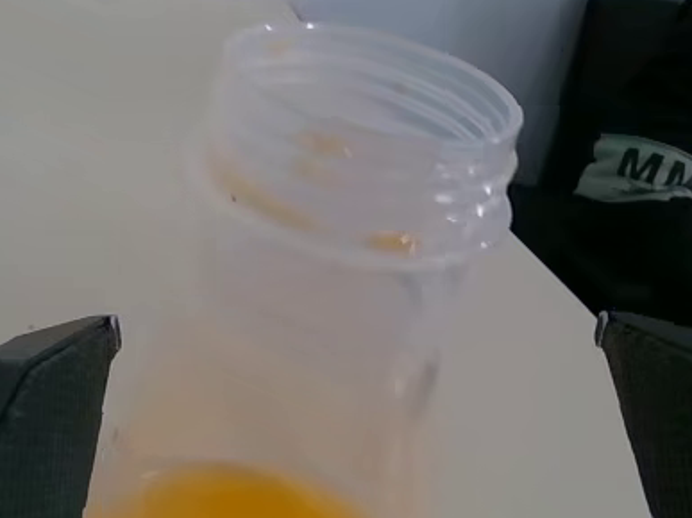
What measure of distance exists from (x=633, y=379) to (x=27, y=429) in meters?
0.07

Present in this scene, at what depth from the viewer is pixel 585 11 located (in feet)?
3.12

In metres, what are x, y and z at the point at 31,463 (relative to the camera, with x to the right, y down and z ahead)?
(-0.032, 0.020, 0.068)

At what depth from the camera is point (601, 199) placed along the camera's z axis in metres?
0.87

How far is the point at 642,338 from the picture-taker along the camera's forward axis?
92 millimetres

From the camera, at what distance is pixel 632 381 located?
0.10 m

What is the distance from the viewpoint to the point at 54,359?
3.05 inches

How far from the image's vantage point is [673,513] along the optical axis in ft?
0.27

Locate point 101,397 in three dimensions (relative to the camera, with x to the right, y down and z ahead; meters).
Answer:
(-0.034, 0.019, 0.097)

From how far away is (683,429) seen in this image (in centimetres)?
8.0

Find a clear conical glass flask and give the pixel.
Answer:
(360,181)

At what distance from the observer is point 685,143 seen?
836mm
